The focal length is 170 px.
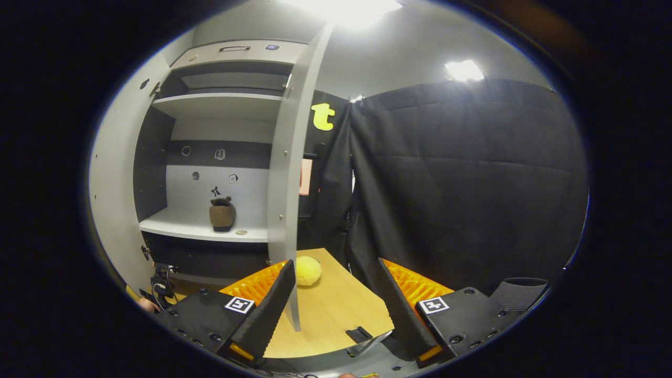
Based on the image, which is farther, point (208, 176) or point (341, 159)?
point (341, 159)

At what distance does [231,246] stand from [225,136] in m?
0.550

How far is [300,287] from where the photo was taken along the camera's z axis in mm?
601

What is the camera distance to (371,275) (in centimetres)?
92.8

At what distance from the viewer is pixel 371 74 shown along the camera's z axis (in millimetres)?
1485

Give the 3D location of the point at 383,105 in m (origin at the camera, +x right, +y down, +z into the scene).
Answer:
(0.320, -0.681, 0.973)

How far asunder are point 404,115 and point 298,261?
104.4 cm

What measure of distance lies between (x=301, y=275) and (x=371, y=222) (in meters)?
0.540

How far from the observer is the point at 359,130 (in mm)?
1129

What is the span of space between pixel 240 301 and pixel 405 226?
0.863 metres

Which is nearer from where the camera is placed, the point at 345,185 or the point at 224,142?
the point at 224,142

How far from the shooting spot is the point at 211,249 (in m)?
0.562

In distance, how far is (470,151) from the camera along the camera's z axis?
54.6cm

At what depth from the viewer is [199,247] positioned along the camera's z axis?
53.0cm

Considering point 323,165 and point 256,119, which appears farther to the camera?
point 323,165

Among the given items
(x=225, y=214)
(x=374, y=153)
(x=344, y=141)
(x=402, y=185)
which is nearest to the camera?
(x=225, y=214)

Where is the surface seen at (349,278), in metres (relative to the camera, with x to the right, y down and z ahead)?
(0.063, 0.470, 0.711)

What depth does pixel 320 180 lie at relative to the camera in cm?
112.8

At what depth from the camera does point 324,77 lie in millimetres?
1481

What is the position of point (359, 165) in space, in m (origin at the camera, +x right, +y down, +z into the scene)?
(0.150, -0.209, 1.091)

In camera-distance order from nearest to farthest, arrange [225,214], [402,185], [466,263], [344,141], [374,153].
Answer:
[225,214]
[466,263]
[402,185]
[374,153]
[344,141]

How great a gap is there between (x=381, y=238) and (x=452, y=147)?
0.656 meters

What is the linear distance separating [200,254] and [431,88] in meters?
1.510
